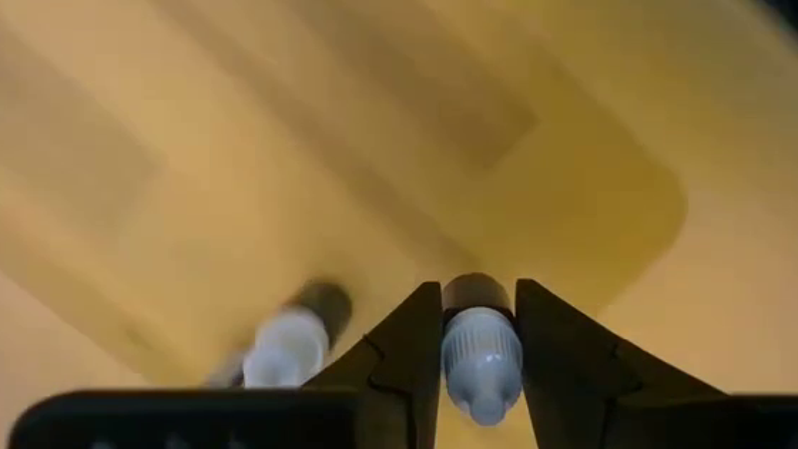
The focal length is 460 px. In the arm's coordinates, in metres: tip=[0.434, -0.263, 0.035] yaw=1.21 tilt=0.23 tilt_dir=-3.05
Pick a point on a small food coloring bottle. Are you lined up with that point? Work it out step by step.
Small food coloring bottle: at (479, 337)
Going straight down, the gripper lands at: (483, 304)
Gap right in the picture: about -0.001 m
Gap up in the picture: about 0.002 m
Picture right, in the arm's axes = (cos(yaw), sin(yaw)) = (cos(1.21), sin(1.21)) = (0.353, 0.936)
Picture up, in the arm's axes = (-sin(yaw), cos(yaw)) = (-0.936, 0.353)
Move = gap right * picture right + gap up * picture up = -0.001 * (0.353, 0.936) + 0.002 * (-0.936, 0.353) = (-0.002, 0.000) m
New position = tip + move = (0.434, -0.263) + (-0.002, 0.000) = (0.432, -0.263) m
Distance to move = sqrt((-0.002)^2 + 0.000^2) = 0.002 m
Lined up (within 0.02 m)? 0.002 < 0.02, so yes
